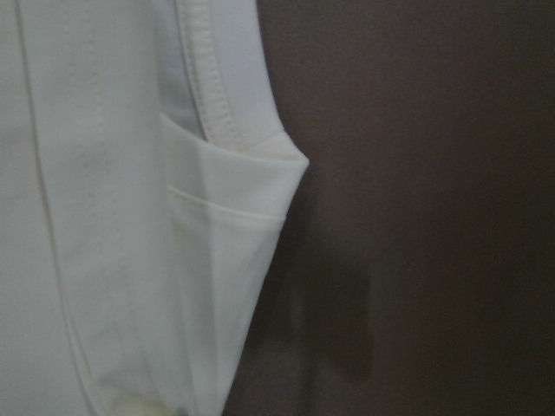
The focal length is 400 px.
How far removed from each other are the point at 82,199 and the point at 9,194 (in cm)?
2.2

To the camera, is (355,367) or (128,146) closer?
(128,146)

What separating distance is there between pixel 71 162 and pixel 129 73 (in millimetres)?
35

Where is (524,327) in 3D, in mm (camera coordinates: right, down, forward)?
(116, 57, 188)

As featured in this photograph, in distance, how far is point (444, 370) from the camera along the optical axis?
17.9 cm

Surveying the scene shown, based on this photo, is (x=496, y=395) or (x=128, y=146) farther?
(x=496, y=395)

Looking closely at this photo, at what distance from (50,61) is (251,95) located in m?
0.064

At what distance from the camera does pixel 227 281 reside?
5.65 inches

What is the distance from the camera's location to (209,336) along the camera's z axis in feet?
0.475

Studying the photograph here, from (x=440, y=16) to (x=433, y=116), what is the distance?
0.040 metres

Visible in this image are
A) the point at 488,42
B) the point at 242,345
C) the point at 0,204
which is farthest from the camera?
the point at 488,42

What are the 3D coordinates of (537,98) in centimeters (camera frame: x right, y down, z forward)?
(11.6, -4.9, 17.9)

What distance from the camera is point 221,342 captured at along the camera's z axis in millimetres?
146

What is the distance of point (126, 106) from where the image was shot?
13.1 cm

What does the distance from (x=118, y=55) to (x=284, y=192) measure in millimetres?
71

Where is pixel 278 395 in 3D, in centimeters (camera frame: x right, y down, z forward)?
(0.0, 7.5, 15.9)

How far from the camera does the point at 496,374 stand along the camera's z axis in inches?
7.35

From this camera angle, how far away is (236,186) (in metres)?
0.141

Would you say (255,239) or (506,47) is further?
(506,47)

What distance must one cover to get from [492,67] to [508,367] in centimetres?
13.7

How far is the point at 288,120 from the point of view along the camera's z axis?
15.0cm

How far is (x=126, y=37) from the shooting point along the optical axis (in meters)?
0.129

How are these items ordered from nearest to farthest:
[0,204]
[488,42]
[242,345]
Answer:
[0,204] < [242,345] < [488,42]
